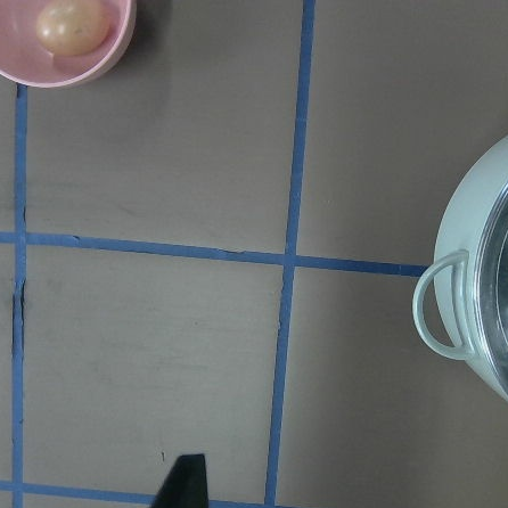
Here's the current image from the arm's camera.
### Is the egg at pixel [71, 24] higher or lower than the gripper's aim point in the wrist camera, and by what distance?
22.4 centimetres up.

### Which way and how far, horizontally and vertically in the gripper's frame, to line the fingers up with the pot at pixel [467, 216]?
8.6 centimetres to the right, 7.4 centimetres up.

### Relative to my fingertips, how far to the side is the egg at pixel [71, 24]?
21.2 centimetres to the left.

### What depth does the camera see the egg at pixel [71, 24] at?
41.4 centimetres.

